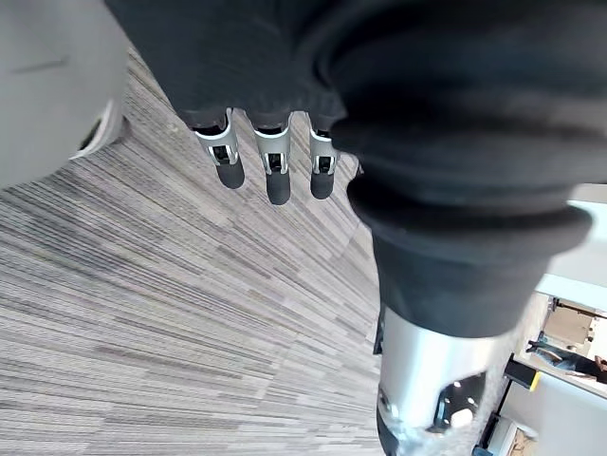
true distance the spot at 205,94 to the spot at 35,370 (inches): 27.0
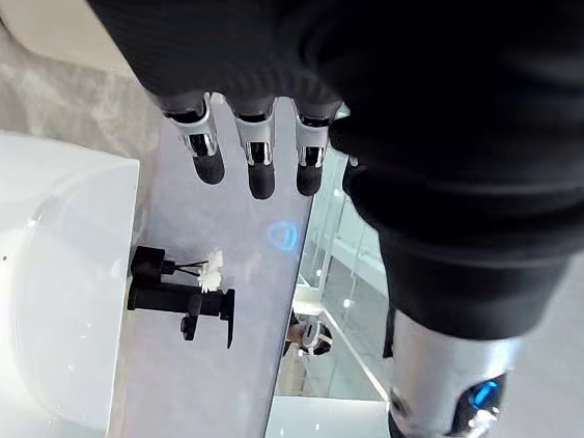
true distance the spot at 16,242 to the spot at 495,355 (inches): 19.0
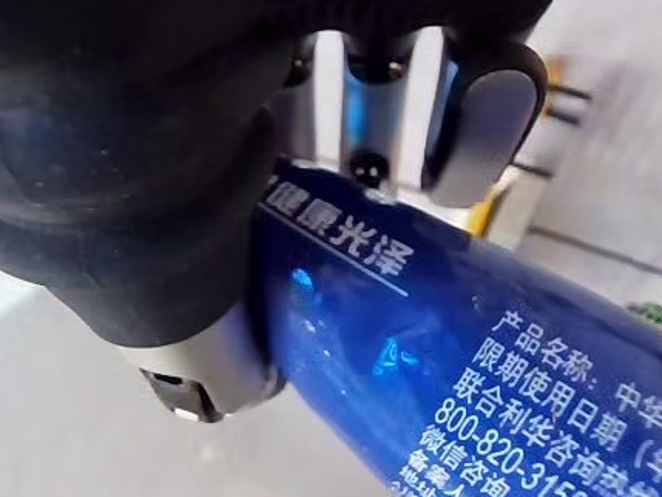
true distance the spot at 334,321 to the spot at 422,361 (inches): 0.7
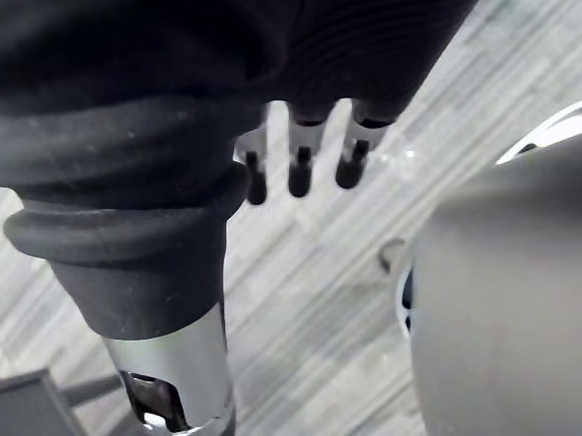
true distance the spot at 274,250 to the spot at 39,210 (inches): 22.0
